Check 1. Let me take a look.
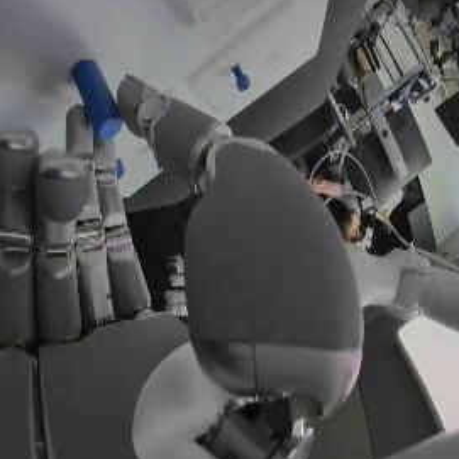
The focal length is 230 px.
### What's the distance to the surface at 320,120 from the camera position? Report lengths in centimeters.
145.2cm

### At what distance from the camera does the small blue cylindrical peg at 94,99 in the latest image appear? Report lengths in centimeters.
9.2cm

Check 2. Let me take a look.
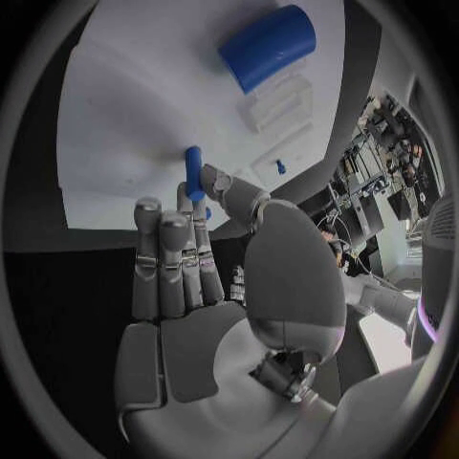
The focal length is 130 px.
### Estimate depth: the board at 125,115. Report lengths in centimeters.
6.3cm

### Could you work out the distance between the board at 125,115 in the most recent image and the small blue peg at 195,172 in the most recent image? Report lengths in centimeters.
7.2cm

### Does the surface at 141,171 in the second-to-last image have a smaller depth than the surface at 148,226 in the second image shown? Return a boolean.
False

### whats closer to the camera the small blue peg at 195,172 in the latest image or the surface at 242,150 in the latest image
The small blue peg at 195,172 in the latest image

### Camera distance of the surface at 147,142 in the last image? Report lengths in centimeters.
9.3cm

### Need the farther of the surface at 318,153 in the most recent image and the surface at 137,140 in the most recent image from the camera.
The surface at 318,153 in the most recent image

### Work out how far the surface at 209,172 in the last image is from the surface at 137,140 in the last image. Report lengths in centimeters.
6.8cm

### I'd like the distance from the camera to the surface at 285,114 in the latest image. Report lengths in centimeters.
12.1cm

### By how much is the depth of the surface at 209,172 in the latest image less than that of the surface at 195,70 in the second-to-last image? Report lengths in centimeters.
7.9cm

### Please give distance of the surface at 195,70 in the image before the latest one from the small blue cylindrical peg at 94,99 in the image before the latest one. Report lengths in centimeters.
11.4cm

